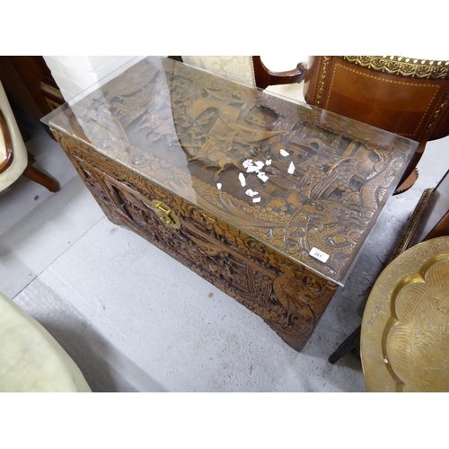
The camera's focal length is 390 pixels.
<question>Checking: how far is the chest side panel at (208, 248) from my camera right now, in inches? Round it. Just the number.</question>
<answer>43</answer>
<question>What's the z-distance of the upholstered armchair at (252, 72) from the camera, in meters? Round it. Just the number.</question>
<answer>1.30</answer>
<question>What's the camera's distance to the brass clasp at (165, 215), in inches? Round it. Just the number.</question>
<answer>43</answer>
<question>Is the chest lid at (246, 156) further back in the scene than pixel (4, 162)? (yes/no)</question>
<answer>No</answer>
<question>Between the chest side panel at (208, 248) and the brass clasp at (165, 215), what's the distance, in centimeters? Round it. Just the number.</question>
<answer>15</answer>
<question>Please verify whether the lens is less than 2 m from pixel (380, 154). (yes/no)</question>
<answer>Yes</answer>
